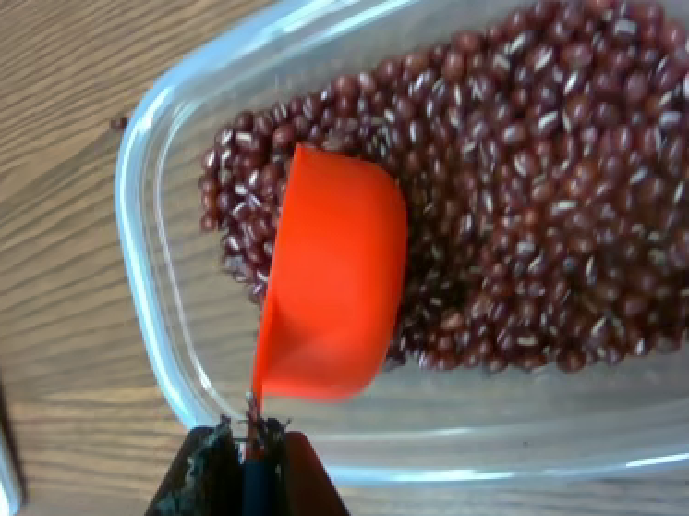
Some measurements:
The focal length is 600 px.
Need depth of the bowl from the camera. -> About 175 millimeters
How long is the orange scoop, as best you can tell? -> About 57 millimeters
